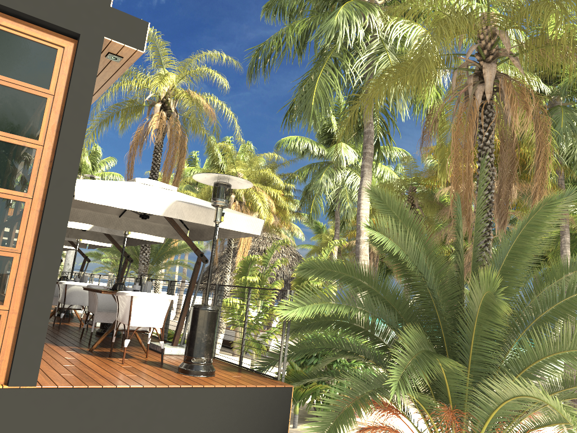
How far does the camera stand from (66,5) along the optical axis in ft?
14.1

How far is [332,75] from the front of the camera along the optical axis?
13842 mm

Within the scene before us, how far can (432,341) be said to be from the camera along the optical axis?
6627 mm

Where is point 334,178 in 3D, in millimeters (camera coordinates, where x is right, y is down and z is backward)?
(2734, -1676, -29388)

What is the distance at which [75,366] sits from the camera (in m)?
5.01

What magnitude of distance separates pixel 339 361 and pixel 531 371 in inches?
256

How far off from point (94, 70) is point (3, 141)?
0.97 metres

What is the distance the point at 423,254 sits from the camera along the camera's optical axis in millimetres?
6024

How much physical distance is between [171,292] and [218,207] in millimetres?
3451

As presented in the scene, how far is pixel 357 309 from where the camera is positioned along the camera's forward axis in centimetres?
587

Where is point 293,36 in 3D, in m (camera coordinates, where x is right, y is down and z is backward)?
(0.14, -5.11, -14.99)

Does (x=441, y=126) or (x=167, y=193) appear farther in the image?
(x=441, y=126)

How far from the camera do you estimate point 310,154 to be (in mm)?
32600

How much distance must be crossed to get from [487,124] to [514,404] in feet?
17.2

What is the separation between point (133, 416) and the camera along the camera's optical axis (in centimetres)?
432

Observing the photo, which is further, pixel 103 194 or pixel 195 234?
pixel 195 234

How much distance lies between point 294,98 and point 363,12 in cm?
395

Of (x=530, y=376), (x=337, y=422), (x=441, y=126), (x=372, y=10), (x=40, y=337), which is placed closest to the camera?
(x=40, y=337)

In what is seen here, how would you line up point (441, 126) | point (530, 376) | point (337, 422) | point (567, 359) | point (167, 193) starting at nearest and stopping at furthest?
point (337, 422), point (567, 359), point (530, 376), point (167, 193), point (441, 126)

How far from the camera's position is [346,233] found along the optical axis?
130 ft

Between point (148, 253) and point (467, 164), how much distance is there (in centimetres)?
1480

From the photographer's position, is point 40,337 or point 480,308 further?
point 480,308

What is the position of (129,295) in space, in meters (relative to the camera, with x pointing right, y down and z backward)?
(-1.78, 0.98, -5.57)
